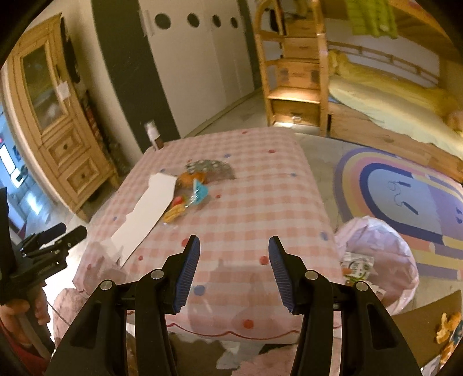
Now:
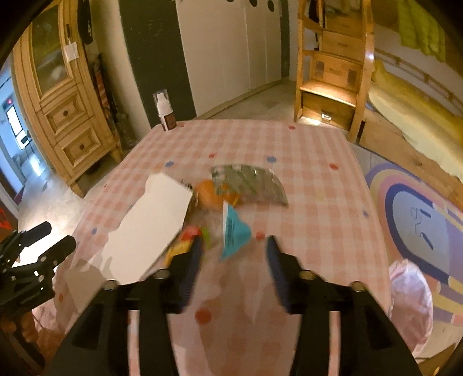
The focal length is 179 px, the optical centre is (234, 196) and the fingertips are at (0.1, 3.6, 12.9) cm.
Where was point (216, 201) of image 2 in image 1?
[190, 181]
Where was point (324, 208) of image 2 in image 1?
[260, 176]
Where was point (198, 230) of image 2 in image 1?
[182, 197]
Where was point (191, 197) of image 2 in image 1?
[176, 181]
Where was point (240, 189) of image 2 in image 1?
[203, 172]
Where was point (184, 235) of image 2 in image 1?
[174, 202]
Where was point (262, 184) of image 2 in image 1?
[218, 169]
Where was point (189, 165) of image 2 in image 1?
[175, 168]
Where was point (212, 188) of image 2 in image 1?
[188, 175]
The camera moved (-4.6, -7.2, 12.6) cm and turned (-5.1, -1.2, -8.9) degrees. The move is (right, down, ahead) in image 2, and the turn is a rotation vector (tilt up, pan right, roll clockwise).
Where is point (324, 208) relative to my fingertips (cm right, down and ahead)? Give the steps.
Match in image 1: (260, 176)
Lens distortion: too large to triangulate
Depth by eye ≈ 19.5 cm
Right of the camera ≈ 10.8 cm
Down from the camera ≈ 1.4 cm
From the fingertips = (right, down, depth) - fingertips = (10.8, 1.4, 19.5) - (0.1, 3.6, 12.9) = (10.7, -2.2, 6.6) cm
If I closed now, would that point be between the fingertips? no
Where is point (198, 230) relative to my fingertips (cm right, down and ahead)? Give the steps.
Match in image 1: (182, 197)
Lens distortion: small
Without the rotation = (182, 197) rotated by (5.1, 1.2, 8.9) degrees = (187, 173)
Shift in y = 173 - 230 = -57 px
Pixels from centre = 173 - 196 = -23 px
Depth = (focal length · move down - pixels from centre · move ahead) / shift = (179 · (-7.2) - (-23) · 12.6) / (-57) = (-1288.8 - (-289.8)) / (-57) = -999 / (-57) = 17.5 cm
Right of the camera = (x - centre x) · depth / focal length = (198 - 234) · 17.5 / 179 = -3.5 cm
Down from the camera = (y - centre y) · depth / focal length = (230 - 196) · 17.5 / 179 = 3.3 cm
From the fingertips = (right, down, depth) - fingertips = (-3.5, 3.3, 17.5) - (0.1, 3.6, 12.9) = (-3.6, -0.3, 4.6) cm
If I closed now, would that point be between the fingertips? no
